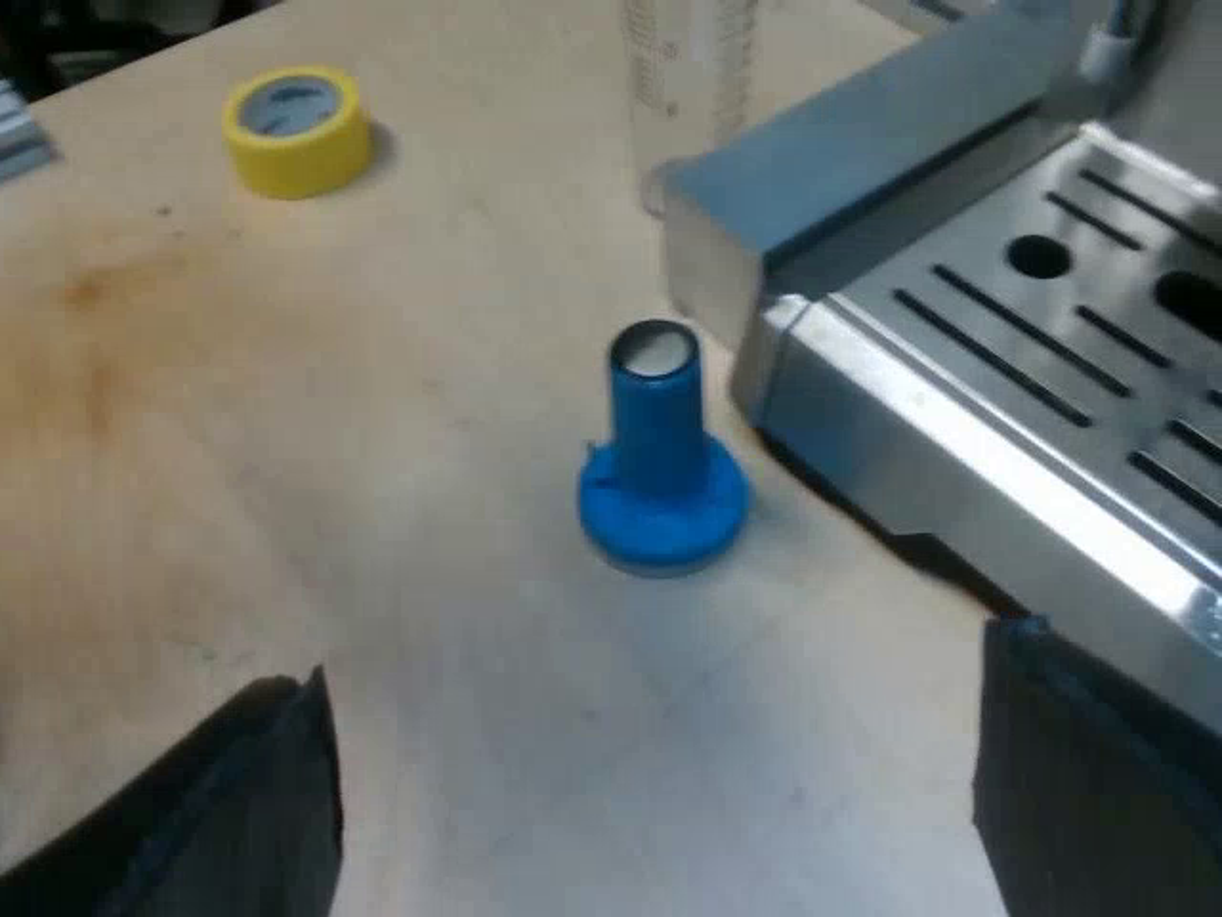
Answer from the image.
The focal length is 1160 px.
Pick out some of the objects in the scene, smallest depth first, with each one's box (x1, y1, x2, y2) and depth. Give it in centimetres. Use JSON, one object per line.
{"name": "gray metal object", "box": [668, 61, 1222, 732], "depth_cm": 31.3}
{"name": "blue plastic tamper", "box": [579, 319, 748, 575], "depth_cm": 33.2}
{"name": "gray metal object", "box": [664, 4, 1088, 344], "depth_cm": 37.6}
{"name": "clear plastic cup", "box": [622, 0, 756, 216], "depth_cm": 38.6}
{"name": "yellow tape roll", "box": [223, 67, 370, 199], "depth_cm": 45.6}
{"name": "gray metal object", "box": [0, 80, 53, 181], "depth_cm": 48.9}

